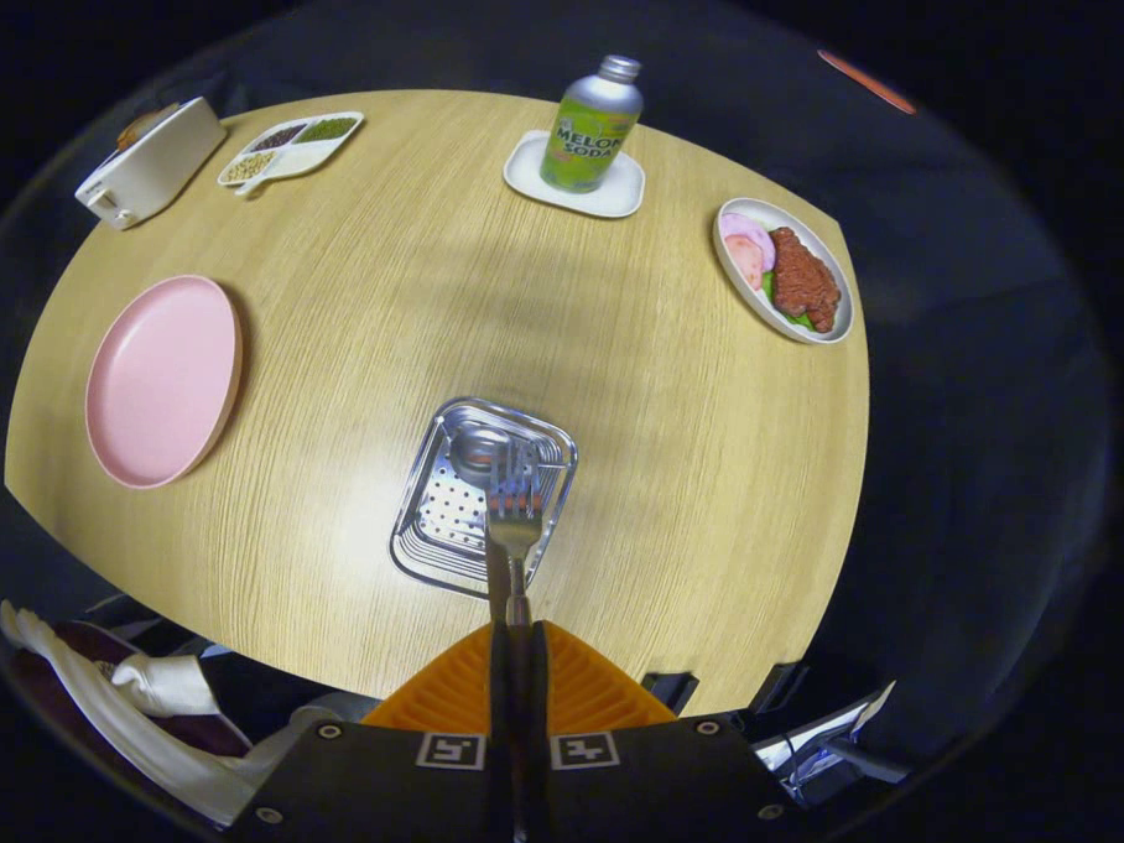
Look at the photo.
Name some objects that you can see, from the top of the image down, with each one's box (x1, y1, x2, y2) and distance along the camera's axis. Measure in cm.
1. white divided dish: [503, 130, 645, 218], 30.4 cm
2. brown fried meat: [770, 227, 839, 333], 29.3 cm

